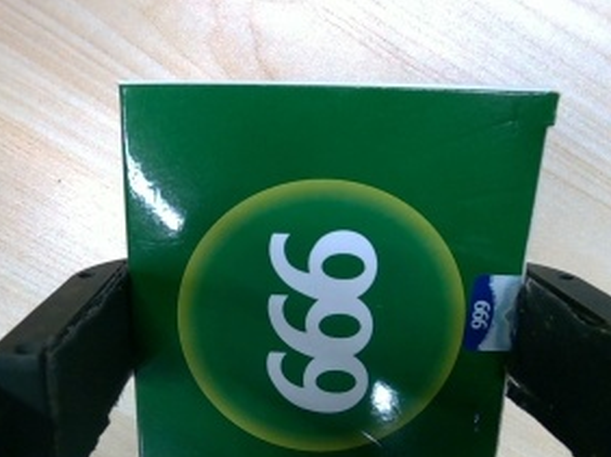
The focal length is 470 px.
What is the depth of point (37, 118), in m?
0.156
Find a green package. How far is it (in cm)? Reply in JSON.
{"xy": [330, 202], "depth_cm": 8.2}
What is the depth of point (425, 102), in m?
0.076
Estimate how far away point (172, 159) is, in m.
0.083
